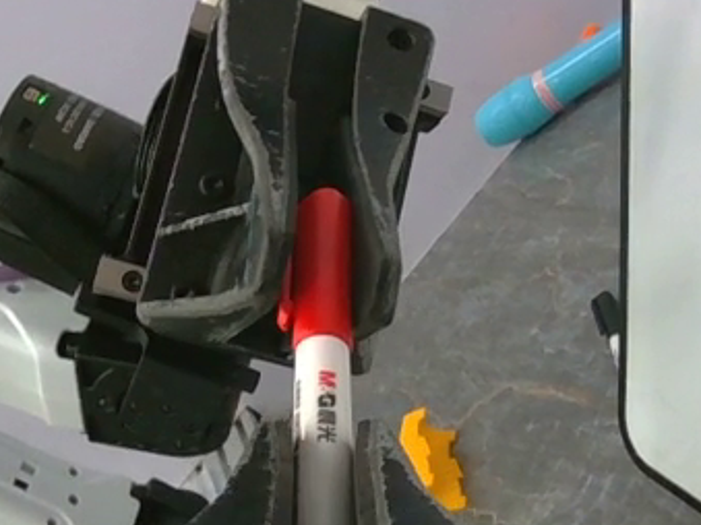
Looking at this photo, what's the depth of point column 288, row 110? Reply in plain English. That's 8.6 inches.
how far is point column 249, row 34 from point column 164, row 422 in real life
Reply in plain English. Close to 7.2 inches.
Depth estimate for point column 228, row 129, please. Reply in plain English. Point column 228, row 129 sits about 9.4 inches away.
So how far is point column 447, row 404 from point column 58, row 137? Reply in plain English. Looks like 14.7 inches.
Estimate depth: point column 249, row 34. Reply in plain English. The depth is 9.2 inches.
Point column 447, row 404 is how far from the camera? Reply in plain English. The depth is 24.0 inches.
For my depth test, please say which of point column 58, row 137 and point column 32, row 331 is the farther object. Reply in plain English. Point column 32, row 331.
Report the point-to-point distance between point column 228, row 129 and point column 32, row 331. Reply in plain English. 6.4 inches or so.
